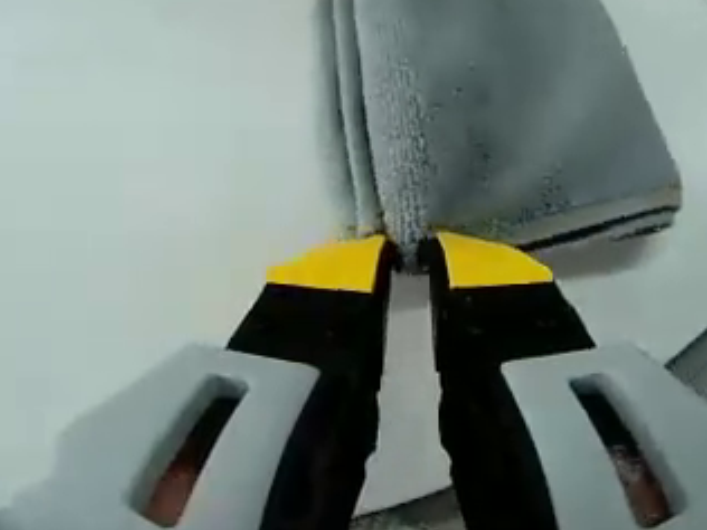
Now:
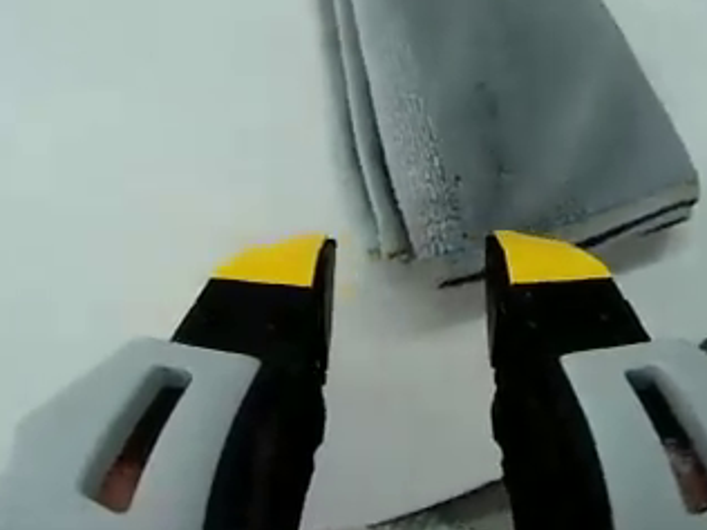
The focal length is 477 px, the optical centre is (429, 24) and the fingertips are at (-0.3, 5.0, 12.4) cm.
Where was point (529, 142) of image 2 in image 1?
[515, 130]
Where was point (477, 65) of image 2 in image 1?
[470, 48]
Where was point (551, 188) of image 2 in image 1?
[534, 179]
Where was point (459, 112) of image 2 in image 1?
[449, 94]
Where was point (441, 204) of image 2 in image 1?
[422, 188]
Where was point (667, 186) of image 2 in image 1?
[650, 189]
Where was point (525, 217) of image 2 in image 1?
[503, 206]
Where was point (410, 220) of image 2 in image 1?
[387, 200]
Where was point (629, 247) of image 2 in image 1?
[605, 249]
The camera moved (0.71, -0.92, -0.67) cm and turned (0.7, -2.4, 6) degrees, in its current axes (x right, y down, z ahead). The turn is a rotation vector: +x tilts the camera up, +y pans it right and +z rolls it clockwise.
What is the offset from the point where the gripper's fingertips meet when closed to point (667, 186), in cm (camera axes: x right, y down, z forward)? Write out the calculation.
Same point in image 1: (650, 189)
Lens distortion: too large to triangulate
Depth ≈ 19.7 cm
Right of the camera ≈ 11.4 cm
Down from the camera ≈ 7.8 cm
From the fingertips = (right, down, depth) − fingertips = (11.4, 7.8, 19.7) − (-0.3, 5.0, 12.4) = (11.7, 2.8, 7.3) cm
Is that point where the fingertips would close? no
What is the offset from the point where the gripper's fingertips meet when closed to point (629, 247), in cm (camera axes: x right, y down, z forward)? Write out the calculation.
Same point in image 1: (605, 249)
Lens distortion: too large to triangulate
Depth ≈ 19.7 cm
Right of the camera ≈ 9.7 cm
Down from the camera ≈ 10.8 cm
From the fingertips = (right, down, depth) − fingertips = (9.7, 10.8, 19.7) − (-0.3, 5.0, 12.4) = (10.0, 5.8, 7.3) cm
Is that point where the fingertips would close? no
